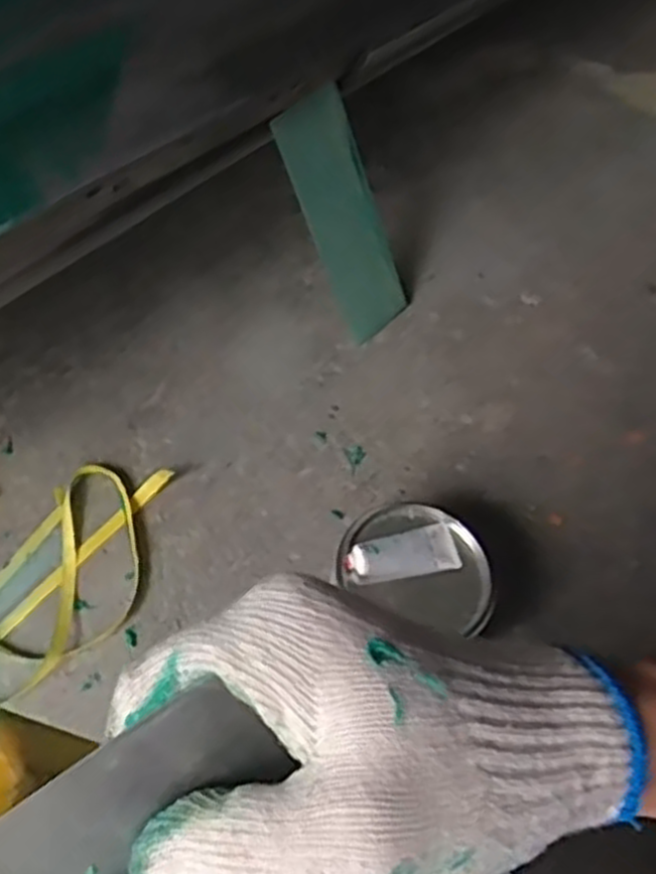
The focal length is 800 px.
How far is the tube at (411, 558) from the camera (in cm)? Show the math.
Edge pixels: (345, 565), (456, 544)
Physical size ≈ 10.9 cm
Size in pixels = √((456 − 345)² + (565 − 544)²) = 113 px
Depth = focal length × physical size / size in pixels = 800 × 10.9 / 113 = 77.2 cm
